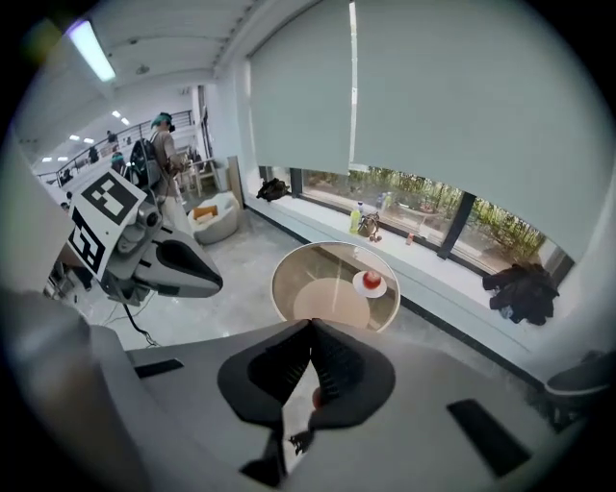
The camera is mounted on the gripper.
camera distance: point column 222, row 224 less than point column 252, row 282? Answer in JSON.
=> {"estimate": false}
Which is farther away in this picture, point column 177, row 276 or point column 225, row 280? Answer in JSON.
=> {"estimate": "point column 225, row 280"}
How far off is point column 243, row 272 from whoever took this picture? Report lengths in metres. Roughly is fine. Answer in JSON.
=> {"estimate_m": 1.4}
